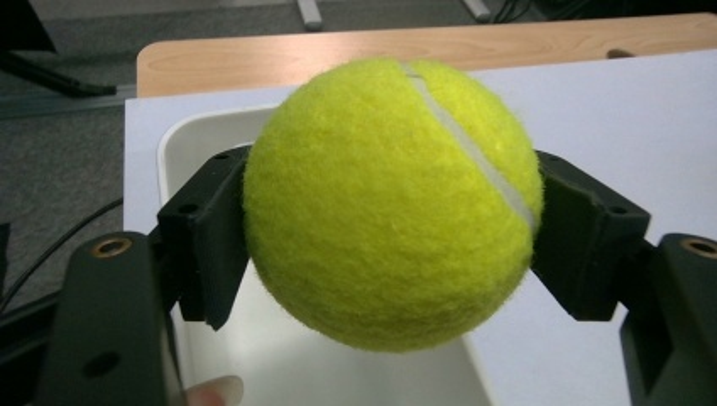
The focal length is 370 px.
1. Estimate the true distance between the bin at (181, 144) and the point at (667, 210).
The Euclidean distance from the bin at (181, 144) to the point at (667, 210) measures 36.7cm.
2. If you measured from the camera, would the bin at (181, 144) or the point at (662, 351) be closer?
Of the bin at (181, 144) and the point at (662, 351), the lower depth value goes to the point at (662, 351).
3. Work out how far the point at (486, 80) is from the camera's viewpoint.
The photo places the point at (486, 80) at a depth of 35.5cm.
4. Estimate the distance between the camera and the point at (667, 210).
The range from the camera to the point at (667, 210) is 30.5cm.
